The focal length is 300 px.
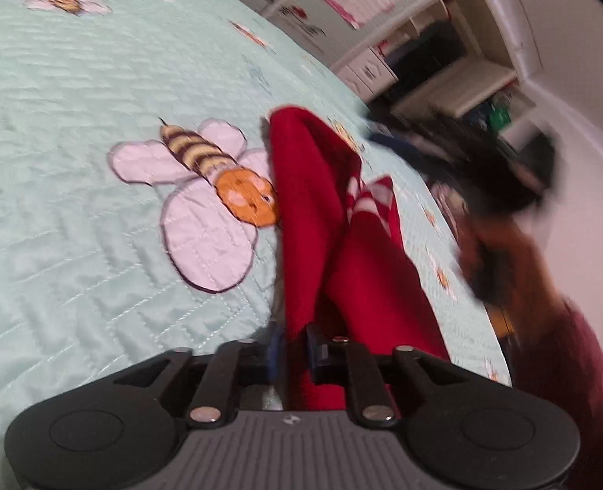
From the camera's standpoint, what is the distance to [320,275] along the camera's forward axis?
0.192 m

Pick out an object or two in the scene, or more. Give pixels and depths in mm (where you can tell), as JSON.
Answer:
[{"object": "red garment", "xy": [308, 211], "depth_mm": 231}, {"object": "pink-and-white striped cuff", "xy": [371, 199]}]

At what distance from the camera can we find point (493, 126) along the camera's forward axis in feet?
7.403

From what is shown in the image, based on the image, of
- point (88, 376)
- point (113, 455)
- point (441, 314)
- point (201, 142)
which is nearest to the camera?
point (113, 455)

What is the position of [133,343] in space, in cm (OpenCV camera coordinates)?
(-6.8, 4.0, 10.1)

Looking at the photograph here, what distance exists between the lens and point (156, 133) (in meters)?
0.174

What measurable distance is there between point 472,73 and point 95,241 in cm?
352.0

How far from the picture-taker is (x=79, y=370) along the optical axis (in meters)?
0.077

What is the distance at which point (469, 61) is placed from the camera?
248.7cm

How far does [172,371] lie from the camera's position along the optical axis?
76 mm

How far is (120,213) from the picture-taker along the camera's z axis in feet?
0.412

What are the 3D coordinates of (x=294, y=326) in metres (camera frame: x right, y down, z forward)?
(-0.004, 0.045, 0.157)

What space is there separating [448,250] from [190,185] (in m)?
0.867

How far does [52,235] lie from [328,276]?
163mm

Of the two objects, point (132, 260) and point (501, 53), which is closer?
point (132, 260)

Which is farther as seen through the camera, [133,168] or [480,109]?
[480,109]

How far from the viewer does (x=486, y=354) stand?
610mm

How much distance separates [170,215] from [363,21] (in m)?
2.328
